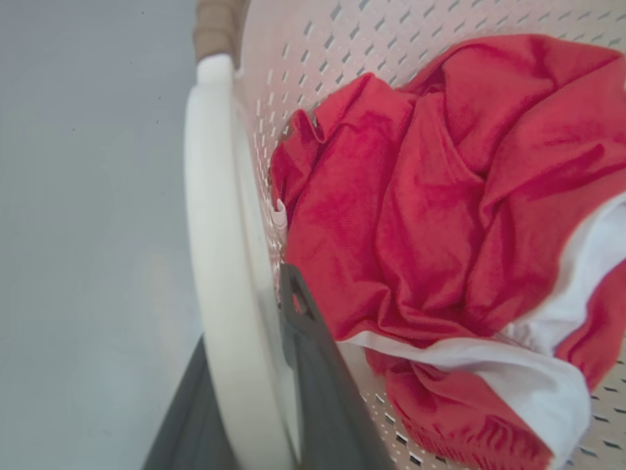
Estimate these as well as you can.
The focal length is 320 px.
### Determine whether pixel (x=112, y=70) or pixel (x=476, y=115) is closer to the camera.
pixel (x=476, y=115)

### How far does the camera sit from the crumpled red-and-white garment at pixel (x=443, y=215), in cm?
roughly 16.9 centimeters

### Depth of pixel (x=375, y=232) from the viewer, in cm?
roughly 17.2 centimeters

### At what distance from the camera does pixel (x=79, y=147) appear, in cm?
roughly 32.8 centimeters

### Estimate the distance between the camera and pixel (x=354, y=318). (in cm)
roughly 16.4 centimeters

